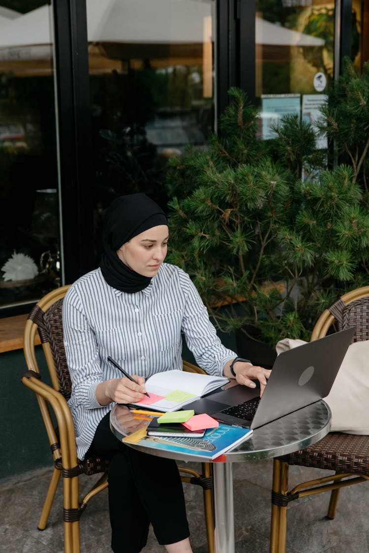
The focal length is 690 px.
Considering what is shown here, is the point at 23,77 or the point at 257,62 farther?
the point at 257,62

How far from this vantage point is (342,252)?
271 centimetres

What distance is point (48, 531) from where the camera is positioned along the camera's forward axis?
2781 mm

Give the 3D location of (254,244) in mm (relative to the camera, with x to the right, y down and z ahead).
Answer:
(326, -149, 3201)

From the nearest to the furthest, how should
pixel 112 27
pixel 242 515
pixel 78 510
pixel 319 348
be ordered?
pixel 319 348
pixel 78 510
pixel 242 515
pixel 112 27

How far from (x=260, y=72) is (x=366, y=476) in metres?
2.67

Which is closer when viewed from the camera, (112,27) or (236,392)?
(236,392)

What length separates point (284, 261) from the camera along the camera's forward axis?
3057mm

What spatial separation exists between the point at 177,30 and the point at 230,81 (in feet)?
1.34

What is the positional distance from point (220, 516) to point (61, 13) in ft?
8.00

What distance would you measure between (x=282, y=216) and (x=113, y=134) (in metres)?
1.17

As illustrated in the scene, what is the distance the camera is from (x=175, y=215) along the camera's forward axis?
3102 millimetres

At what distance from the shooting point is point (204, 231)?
2973 millimetres

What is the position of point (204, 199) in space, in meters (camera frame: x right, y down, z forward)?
(0.08, -0.32, 2.90)

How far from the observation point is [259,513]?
114 inches

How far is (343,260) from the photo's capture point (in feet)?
8.80

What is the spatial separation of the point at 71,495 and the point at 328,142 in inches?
79.6

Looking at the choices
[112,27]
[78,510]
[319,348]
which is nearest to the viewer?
[319,348]

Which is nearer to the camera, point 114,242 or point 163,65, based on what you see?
point 114,242

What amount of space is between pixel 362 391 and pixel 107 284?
93 cm

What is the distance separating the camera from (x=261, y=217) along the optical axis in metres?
2.98

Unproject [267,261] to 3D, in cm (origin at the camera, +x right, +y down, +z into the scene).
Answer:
(37, -7, 307)

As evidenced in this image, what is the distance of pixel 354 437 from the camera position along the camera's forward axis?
2.30 m
